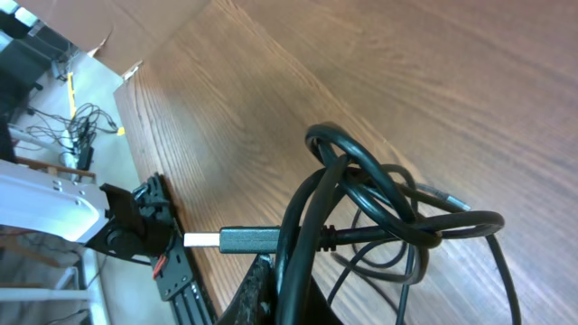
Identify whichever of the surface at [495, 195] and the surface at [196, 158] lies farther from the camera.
The surface at [196, 158].
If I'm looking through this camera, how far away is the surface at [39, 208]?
12.8 inches.
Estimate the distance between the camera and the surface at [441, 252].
14.0 inches.
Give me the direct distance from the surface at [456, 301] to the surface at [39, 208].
19.0 inches.
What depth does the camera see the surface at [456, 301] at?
13.0 inches.
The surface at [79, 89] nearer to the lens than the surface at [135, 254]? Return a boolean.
False
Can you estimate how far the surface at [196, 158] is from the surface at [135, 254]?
8.7 inches.
